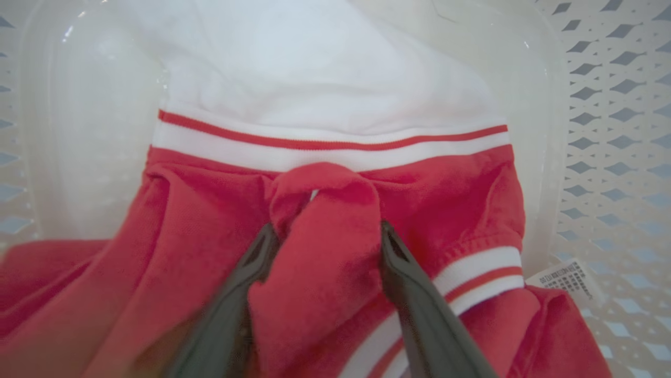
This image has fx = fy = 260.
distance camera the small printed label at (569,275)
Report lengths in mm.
136
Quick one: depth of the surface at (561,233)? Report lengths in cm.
13.9
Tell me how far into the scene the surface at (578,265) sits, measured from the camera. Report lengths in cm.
13.5
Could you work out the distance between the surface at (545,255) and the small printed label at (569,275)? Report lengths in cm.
1.6
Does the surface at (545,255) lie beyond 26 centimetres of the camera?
Nope.
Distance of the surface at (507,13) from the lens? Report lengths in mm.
126
